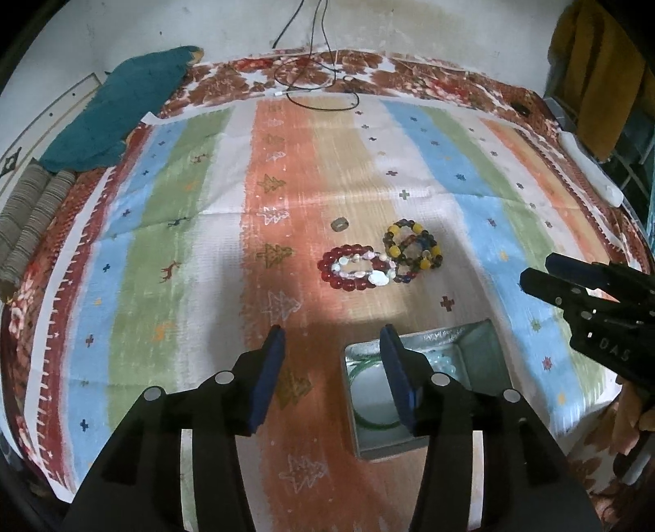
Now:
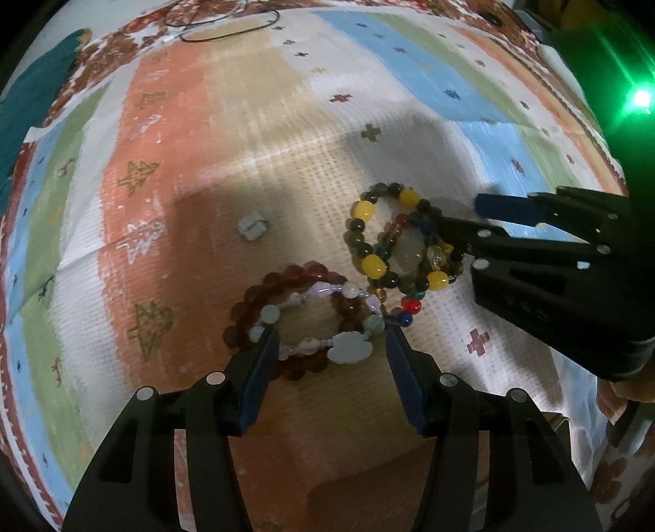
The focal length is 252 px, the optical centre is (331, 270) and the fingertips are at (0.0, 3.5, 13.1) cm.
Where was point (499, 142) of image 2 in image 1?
[480, 207]
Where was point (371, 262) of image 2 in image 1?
[394, 248]
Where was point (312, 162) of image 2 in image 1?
[373, 204]
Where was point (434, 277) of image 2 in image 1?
[423, 262]
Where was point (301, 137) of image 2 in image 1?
[368, 190]
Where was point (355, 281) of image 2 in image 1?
[385, 255]
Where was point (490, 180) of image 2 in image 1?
[467, 227]
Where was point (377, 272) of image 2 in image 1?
[396, 253]
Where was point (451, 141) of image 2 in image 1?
[447, 204]
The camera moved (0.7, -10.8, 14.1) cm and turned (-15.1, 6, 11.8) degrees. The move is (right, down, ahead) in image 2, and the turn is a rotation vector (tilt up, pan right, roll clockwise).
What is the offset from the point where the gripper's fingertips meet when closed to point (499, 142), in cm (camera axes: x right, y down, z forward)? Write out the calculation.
Same point in image 1: (480, 207)
Lens distortion: too large to triangulate
Depth by eye: about 18.8 cm
Right of the camera: about 16.8 cm
Down from the camera: about -12.8 cm
Offset = (right, down, depth) - fingertips = (16.8, -12.8, 18.8) - (0.0, 3.5, 13.1) = (16.8, -16.3, 5.7) cm
Would closing now pinch that exact spot? no
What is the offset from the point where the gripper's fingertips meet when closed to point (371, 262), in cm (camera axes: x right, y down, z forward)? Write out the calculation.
Same point in image 1: (394, 248)
Lens distortion: small
Corrected for the turn = (394, 248) rotated by (15.1, -6, -11.8) degrees = (357, 169)
Disparity in y = 169 - 262 = -93 px
Pixels from centre = 169 - 270 = -101 px
Depth = (focal length * move down - pixels from centre * move ahead) / disparity = (252 * (-10.8) - (-101) * 14.1) / (-93) = (-2721.6 - (-1424.1)) / (-93) = -1297.5 / (-93) = 14.0 cm
Right of the camera = (x - centre x) * depth / focal length = (371 - 331) * 14.0 / 252 = 2.2 cm
Down from the camera = (y - centre y) * depth / focal length = (262 - 270) * 14.0 / 252 = -0.4 cm
Offset = (right, down, depth) - fingertips = (2.2, -0.4, 14.0) - (0.0, 3.5, 13.1) = (2.2, -3.9, 0.9) cm
Would closing now pinch that exact spot? no
